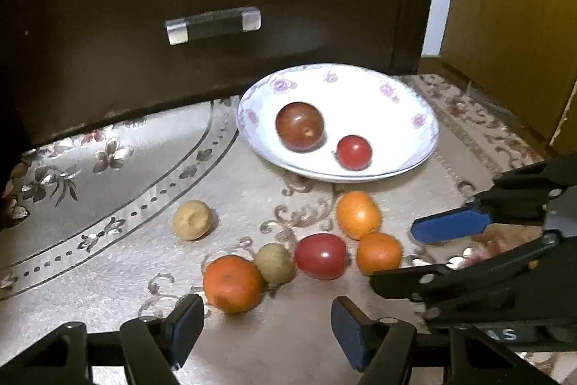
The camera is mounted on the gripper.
Prompt: Which is smaller in real life, the tan fruit at column 274, row 263 or the dark tomato at column 300, row 126?
Response: The tan fruit.

Prompt: To get to the floral plate at column 425, row 120, what vertical direction in the photo does the patterned cloth at column 80, row 272 need to move in?
Response: Up.

Prompt: Which way sideways should the floral plate at column 425, row 120 move so that it sits halfway across the photo horizontally?
Response: Left.

Prompt: Determine if the patterned cloth at column 80, row 272 sits right or left of the dark tomato at column 300, row 126 in the picture.
Response: Left.

